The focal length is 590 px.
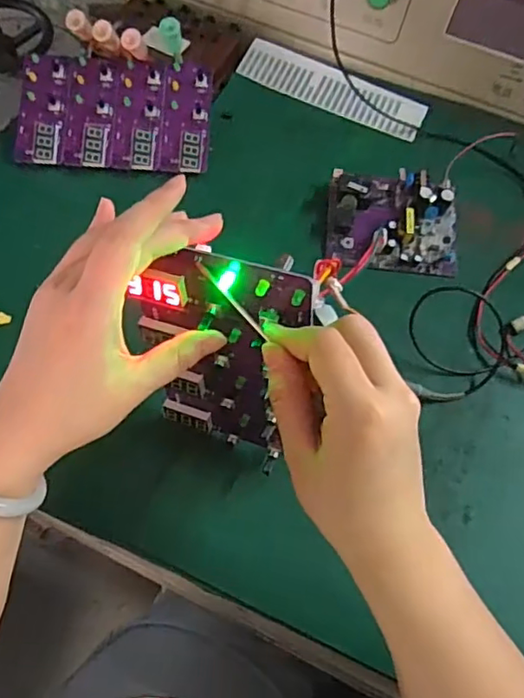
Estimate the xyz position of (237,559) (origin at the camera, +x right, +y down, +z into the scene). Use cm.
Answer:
(-1.8, 15.9, 44.4)

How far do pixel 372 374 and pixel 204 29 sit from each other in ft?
1.76

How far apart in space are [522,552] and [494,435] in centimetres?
9.2

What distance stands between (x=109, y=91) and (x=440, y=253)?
35.8 centimetres

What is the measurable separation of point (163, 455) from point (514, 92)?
19.56 inches

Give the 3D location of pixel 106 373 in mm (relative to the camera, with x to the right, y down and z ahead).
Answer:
(-78, 12, 292)

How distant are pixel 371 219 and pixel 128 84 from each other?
27.5 centimetres

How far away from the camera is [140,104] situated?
0.58 metres

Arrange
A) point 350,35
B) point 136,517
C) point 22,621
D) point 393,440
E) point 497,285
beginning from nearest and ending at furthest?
point 393,440
point 136,517
point 497,285
point 350,35
point 22,621

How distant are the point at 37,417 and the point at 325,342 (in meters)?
0.14

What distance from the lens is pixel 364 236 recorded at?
1.805 feet

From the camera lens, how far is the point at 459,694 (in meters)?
0.30

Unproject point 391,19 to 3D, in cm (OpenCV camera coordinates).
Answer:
(13.2, -33.4, 60.1)

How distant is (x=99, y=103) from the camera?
1.893 feet

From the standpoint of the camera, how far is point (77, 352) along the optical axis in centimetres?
28.2

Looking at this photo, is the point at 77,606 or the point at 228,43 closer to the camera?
the point at 228,43

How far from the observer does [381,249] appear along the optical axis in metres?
0.55

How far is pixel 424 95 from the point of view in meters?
0.63

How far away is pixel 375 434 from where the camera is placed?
0.892 feet

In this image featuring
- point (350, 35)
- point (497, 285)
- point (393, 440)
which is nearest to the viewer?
point (393, 440)

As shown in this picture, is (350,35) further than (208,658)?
Yes

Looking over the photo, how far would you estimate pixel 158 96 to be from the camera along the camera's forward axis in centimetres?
58.2

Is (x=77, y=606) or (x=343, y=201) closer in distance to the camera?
(x=343, y=201)
